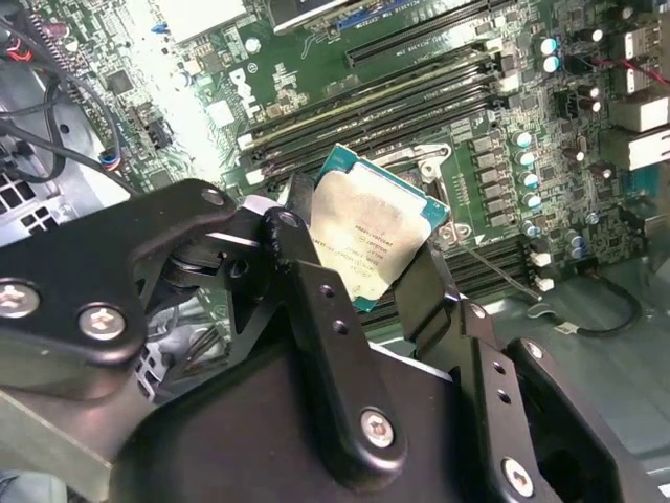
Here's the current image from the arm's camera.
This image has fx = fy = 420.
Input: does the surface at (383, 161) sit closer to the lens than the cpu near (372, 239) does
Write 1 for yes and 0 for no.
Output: 0
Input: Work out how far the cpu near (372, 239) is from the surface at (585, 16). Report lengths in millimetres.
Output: 188
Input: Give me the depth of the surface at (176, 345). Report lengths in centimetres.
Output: 34.0
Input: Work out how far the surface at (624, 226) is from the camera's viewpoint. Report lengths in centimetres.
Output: 27.7
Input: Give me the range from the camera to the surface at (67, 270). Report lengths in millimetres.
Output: 65
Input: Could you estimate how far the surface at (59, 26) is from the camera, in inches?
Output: 8.6
